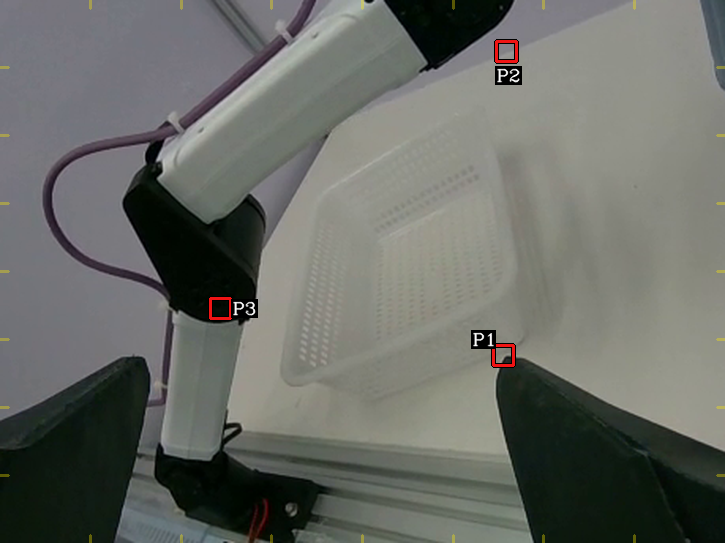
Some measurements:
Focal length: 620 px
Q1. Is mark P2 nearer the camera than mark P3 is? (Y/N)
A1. N

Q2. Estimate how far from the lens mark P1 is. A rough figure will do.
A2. 62 centimeters

